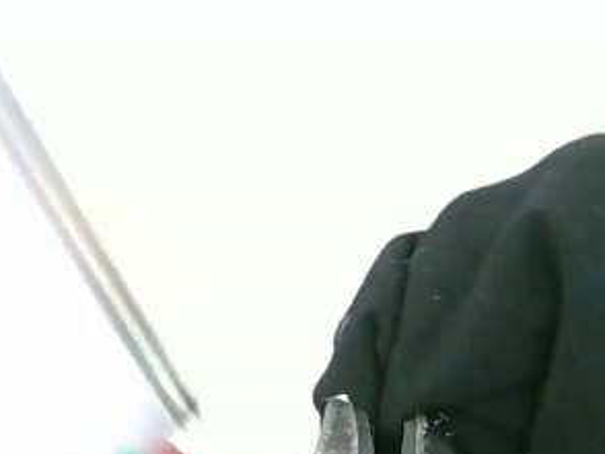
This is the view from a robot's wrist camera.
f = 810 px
(1) Tell me the distance from the viewpoint to the spot at (348, 109). Use inches. Use a full sentence.
Solution: The distance from the camera to the spot at (348, 109) is 20.8 in.
(2) Estimate the distance that separates the spot at (206, 446) and the spot at (120, 418). Use inches. Use a full sentence.
Solution: Measured in 3D, the distance from the spot at (206, 446) to the spot at (120, 418) is 4.2 in.
(3) Compare the spot at (282, 70) with the spot at (85, 366): which one is closer to the camera? Use a full sentence.
Solution: Comparing the spot at (282, 70) with the spot at (85, 366), the nearer to the camera is the spot at (282, 70).
(4) Is it the spot at (515, 440) or the spot at (120, 418) that's farther from the camera? Use a full sentence.
Solution: Looking at the spot at (515, 440) and the spot at (120, 418), the one further back is the spot at (120, 418).
(5) Can you tell how far the spot at (206, 446) is from the camera in inches? Use a full sentence.
Solution: Measured from the camera, the spot at (206, 446) is 35.6 in away.
(6) Estimate the distance between the camera and the spot at (394, 409). Use inches. Tell me briefly.
Solution: The spot at (394, 409) is at a depth of 5.0 in.
